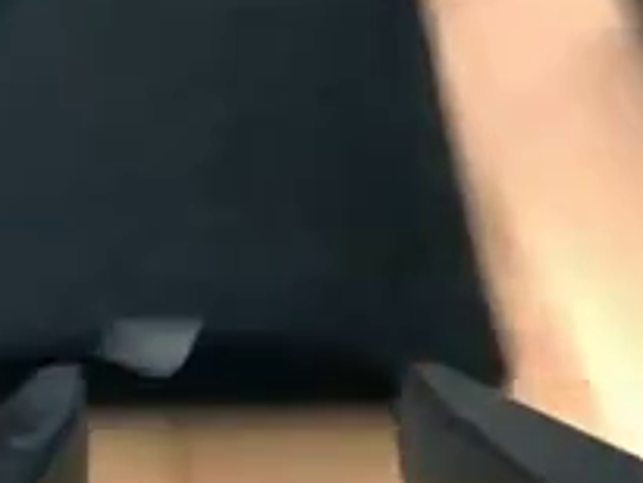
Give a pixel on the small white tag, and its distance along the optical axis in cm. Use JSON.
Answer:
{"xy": [148, 343], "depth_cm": 16.4}

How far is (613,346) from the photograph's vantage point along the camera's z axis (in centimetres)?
19.5

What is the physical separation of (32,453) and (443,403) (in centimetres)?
3.8

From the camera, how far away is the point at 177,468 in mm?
177

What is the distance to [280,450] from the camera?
0.180 m

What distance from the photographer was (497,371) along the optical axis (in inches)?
7.32

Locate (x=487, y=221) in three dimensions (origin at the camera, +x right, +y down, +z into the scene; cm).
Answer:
(3.1, -0.4, 20.8)

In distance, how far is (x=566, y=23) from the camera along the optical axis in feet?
0.773

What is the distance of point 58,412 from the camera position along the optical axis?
0.292ft

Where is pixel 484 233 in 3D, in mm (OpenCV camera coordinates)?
(30, -1, 206)

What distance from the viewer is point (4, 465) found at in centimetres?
7.7

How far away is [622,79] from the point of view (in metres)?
0.227
